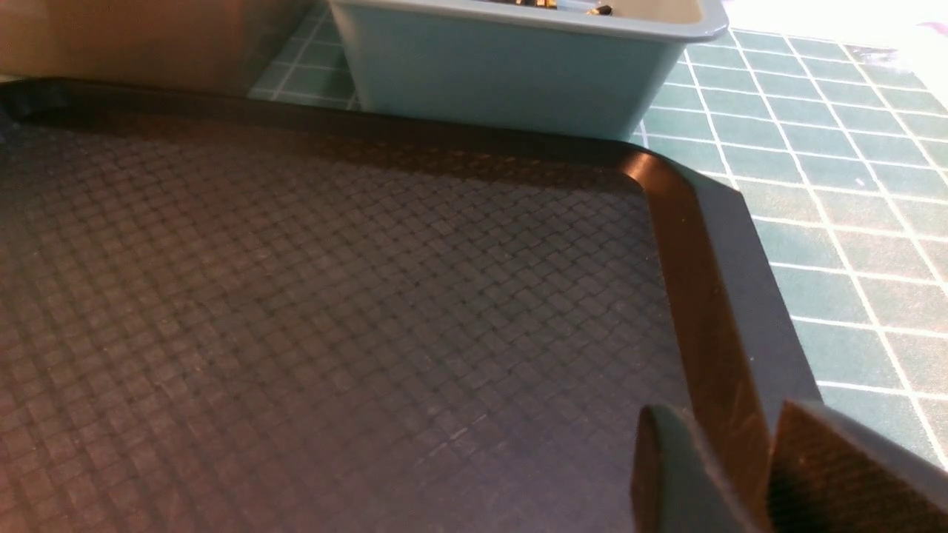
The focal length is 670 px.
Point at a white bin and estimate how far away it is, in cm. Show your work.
Pixel: (469, 61)
Edge pixels: (351, 69), (669, 69)
Span in pixels = 669 - 351 = 318 px
Real span ~ 17.9 cm
Depth = focal length * real span / span in pixels = 670 * 17.9 / 318 = 37.7 cm
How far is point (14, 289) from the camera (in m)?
0.290
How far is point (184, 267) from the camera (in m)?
0.310
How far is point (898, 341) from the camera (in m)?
0.321
